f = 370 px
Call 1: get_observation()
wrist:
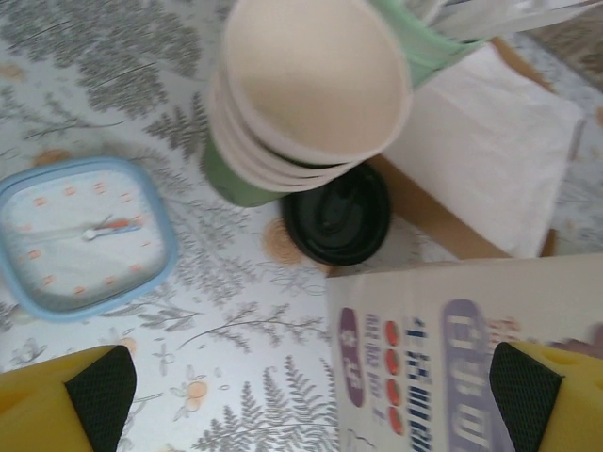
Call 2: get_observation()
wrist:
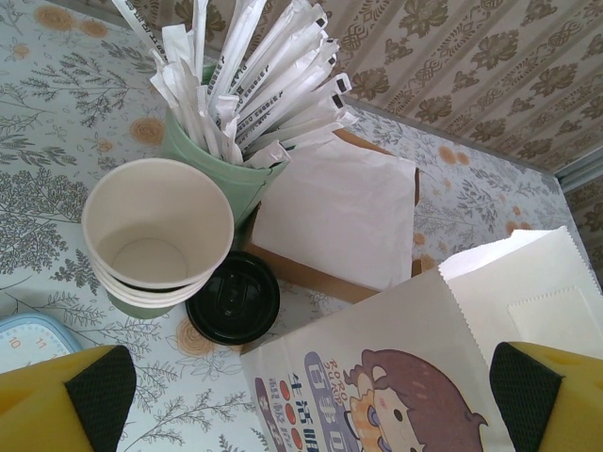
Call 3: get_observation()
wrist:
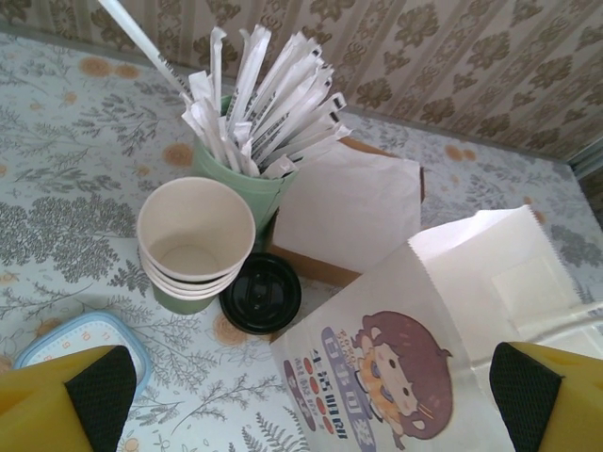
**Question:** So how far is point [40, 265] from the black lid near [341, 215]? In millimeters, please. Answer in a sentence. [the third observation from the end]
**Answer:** That's roughly 210 mm.

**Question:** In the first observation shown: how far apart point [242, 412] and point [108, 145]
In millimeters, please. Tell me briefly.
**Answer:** Around 219 mm.

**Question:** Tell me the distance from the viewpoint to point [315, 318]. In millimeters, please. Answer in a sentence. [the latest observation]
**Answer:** The depth is 302 mm.

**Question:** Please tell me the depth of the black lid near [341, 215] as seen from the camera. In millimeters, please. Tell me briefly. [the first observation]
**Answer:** Around 309 mm.

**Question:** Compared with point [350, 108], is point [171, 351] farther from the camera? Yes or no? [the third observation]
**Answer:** No

